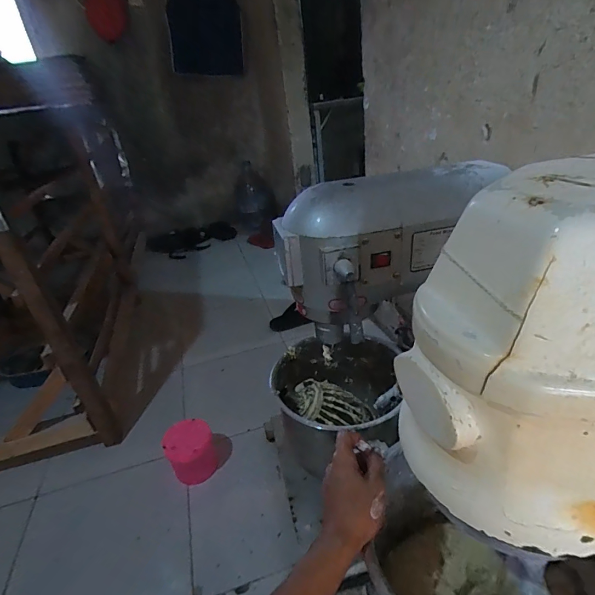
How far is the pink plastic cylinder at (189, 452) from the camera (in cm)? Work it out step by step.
Opposite edges: (180, 420), (201, 483)
Physical size: about 17.5 cm
Size in the image = sqrt((201 - 180)^2 + (483 - 420)^2) = 66 px
Focal length: about 390 px
Depth = focal length * physical size / size in the image = 390 * 17.5 / 66 = 103.4 cm
